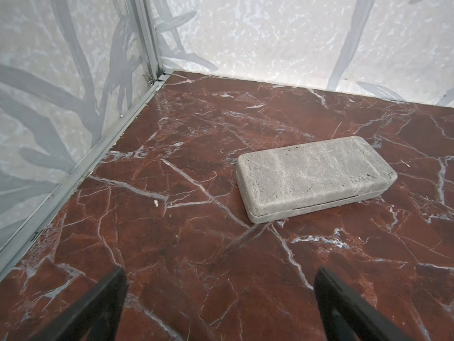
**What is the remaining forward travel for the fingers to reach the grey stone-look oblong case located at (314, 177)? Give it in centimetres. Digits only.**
10.9

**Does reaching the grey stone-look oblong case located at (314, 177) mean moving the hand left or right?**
right

